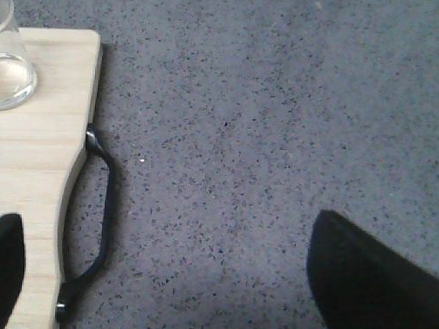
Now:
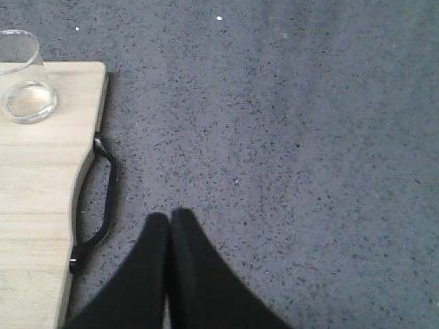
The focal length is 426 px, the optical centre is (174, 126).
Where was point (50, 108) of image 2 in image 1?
[28, 90]
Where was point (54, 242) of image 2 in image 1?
[35, 280]
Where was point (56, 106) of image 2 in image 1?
[36, 88]
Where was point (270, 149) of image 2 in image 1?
[309, 151]
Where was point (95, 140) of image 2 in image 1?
[88, 134]
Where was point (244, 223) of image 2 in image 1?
[283, 251]
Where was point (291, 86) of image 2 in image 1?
[330, 70]
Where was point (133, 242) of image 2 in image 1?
[139, 275]
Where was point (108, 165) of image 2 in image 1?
[104, 167]
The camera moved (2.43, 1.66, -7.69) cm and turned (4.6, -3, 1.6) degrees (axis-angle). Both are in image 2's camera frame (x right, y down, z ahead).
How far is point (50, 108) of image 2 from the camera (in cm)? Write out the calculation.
Same point in image 1: (28, 90)
Lens distortion: small
Corrected for the turn = (28, 90) rotated by (-4.6, 3, -1.6) degrees = (52, 128)
Parallax in y = 128 - 108 = 20 px
Pixels from centre = 128 - 126 = 2 px
Depth = (focal length * move down - pixels from centre * move ahead) / parallax = (426 * 1.66 - 2 * (-7.69)) / 20 = (707.16 - (-15.38)) / 20 = 722.54 / 20 = 36.1 cm
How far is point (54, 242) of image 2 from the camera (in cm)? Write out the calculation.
Same point in image 1: (35, 280)
Lens distortion: small
Corrected for the turn = (35, 280) rotated by (-4.6, 3, -1.6) degrees = (60, 321)
Parallax in y = 321 - 242 = 79 px
Pixels from centre = 321 - 126 = 195 px
Depth = (focal length * move down - pixels from centre * move ahead) / parallax = (426 * 1.66 - 195 * (-7.69)) / 79 = (707.16 - (-1499.55)) / 79 = 2206.71 / 79 = 27.9 cm
